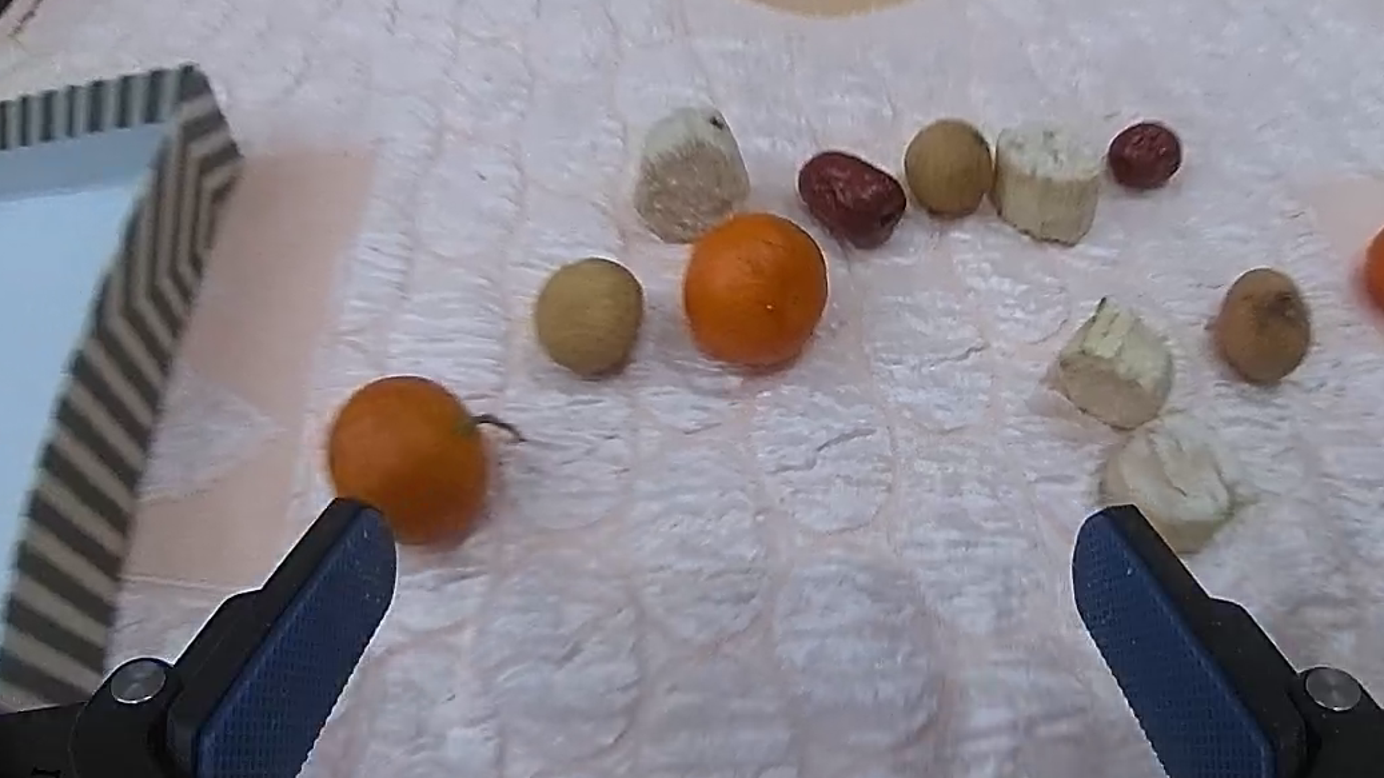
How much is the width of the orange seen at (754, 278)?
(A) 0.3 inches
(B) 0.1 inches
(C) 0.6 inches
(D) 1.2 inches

D

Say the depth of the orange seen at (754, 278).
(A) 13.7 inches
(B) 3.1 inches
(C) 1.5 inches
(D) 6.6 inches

D

